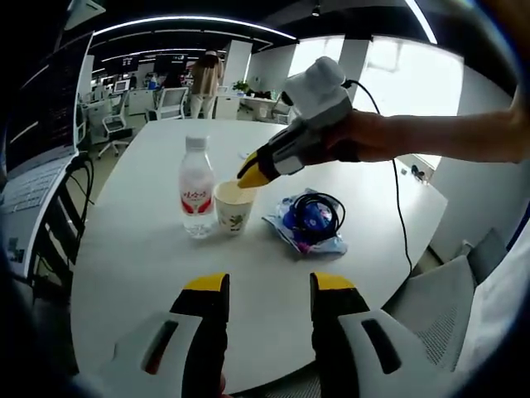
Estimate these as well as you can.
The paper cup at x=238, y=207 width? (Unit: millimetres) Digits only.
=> 58
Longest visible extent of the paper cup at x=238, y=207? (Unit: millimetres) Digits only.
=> 83
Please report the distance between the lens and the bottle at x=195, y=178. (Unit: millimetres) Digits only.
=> 215
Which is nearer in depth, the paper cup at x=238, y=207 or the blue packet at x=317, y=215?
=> paper cup
